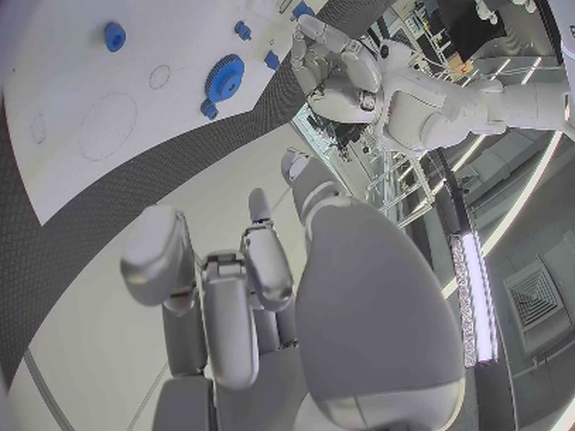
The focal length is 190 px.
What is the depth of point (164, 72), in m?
0.131
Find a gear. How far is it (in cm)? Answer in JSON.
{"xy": [228, 77], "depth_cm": 20.8}
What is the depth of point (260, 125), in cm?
54.2
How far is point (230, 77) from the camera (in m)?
0.210
